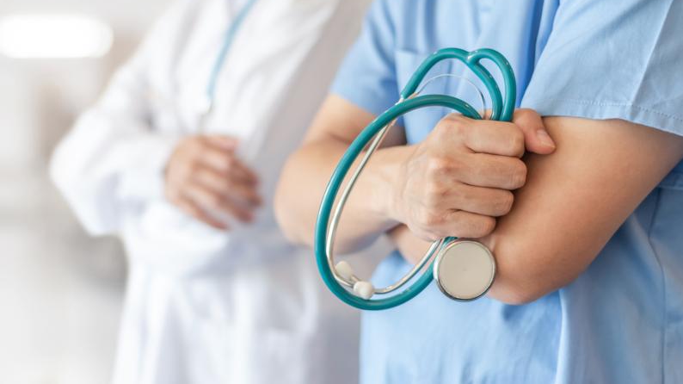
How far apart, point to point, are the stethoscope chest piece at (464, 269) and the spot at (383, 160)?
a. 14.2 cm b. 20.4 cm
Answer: a.
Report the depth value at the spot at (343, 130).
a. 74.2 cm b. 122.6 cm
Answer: b.
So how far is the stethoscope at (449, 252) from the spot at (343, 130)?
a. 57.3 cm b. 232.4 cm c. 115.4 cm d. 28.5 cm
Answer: d.
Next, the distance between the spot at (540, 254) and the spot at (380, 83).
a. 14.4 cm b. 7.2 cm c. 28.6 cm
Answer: c.
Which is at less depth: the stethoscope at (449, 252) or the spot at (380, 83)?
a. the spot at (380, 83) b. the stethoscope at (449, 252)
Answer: b.
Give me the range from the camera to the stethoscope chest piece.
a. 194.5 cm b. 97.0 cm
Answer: b.
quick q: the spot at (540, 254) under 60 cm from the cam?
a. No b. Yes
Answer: a.
